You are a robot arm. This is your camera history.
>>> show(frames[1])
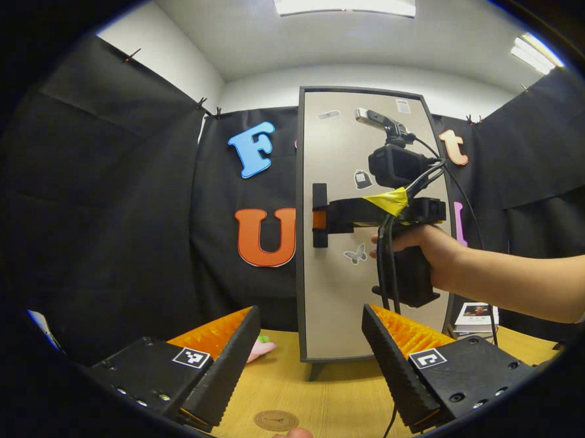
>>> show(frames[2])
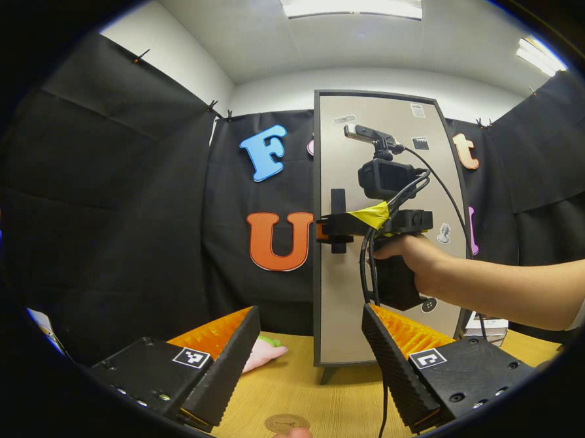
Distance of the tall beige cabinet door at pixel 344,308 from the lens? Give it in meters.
Approximately 0.403 m.
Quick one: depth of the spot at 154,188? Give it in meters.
Approximately 0.736 m.
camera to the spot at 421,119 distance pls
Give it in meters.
Approximately 0.436 m.
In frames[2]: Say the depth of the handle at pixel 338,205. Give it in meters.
Approximately 0.436 m.
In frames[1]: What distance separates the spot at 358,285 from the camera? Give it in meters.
Approximately 0.409 m.
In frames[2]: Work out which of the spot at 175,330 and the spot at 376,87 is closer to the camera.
The spot at 175,330.
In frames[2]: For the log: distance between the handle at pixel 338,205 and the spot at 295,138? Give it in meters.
Approximately 0.732 m.
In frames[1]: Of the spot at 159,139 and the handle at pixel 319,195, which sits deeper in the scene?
The spot at 159,139.
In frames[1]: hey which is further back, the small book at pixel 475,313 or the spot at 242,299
The spot at 242,299.
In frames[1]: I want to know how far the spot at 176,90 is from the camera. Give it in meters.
Approximately 0.776 m.
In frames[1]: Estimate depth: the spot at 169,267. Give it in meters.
Approximately 0.788 m.
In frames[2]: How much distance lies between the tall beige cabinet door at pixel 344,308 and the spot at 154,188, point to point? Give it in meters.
Approximately 0.848 m.
